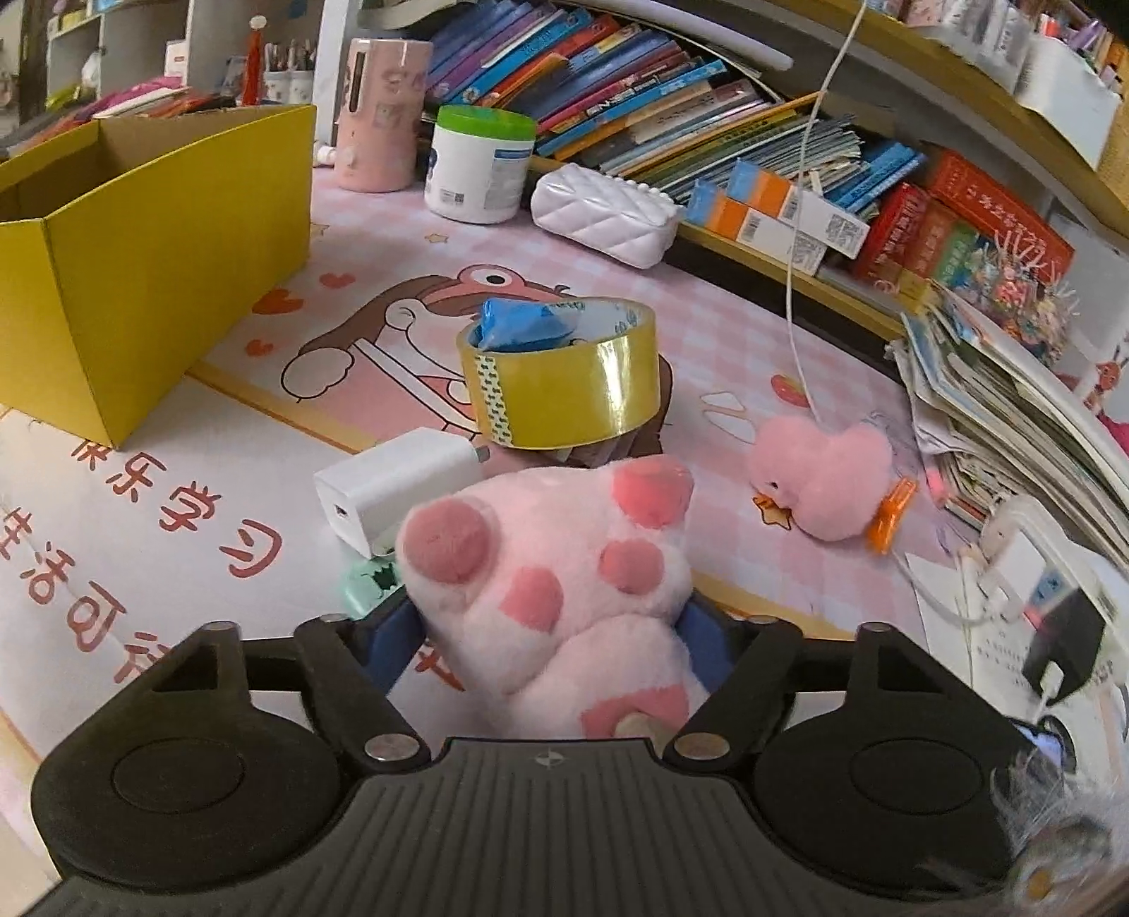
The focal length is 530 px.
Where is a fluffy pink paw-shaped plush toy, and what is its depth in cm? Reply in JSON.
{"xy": [550, 587], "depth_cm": 11.6}
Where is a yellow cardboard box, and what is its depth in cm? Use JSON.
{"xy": [142, 233], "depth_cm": 16.3}
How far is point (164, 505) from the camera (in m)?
0.182
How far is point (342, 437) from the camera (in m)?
0.232
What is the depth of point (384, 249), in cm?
37.0
